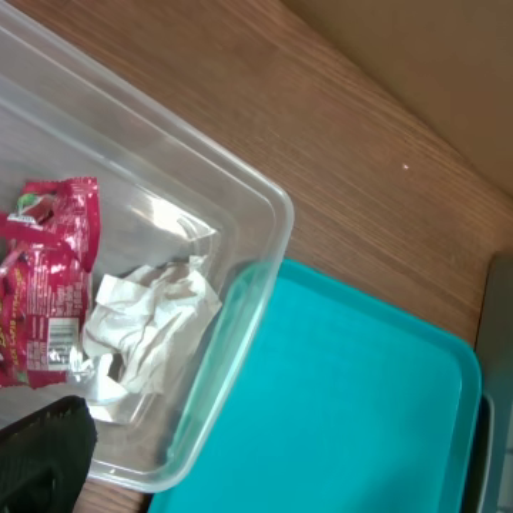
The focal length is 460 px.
Operator: Which one's closer to my fingers, the red wrapper or the teal tray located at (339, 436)? Answer in JSON.
Robot: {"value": "red wrapper"}
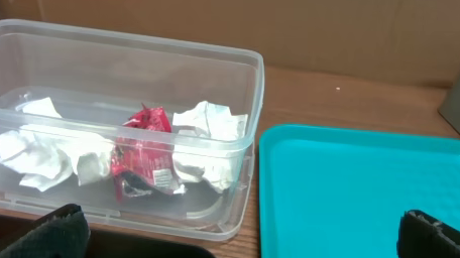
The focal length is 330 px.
Operator: Which one's closer to my fingers, the teal tray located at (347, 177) or the red wrapper? Answer in JSON.
Robot: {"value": "red wrapper"}
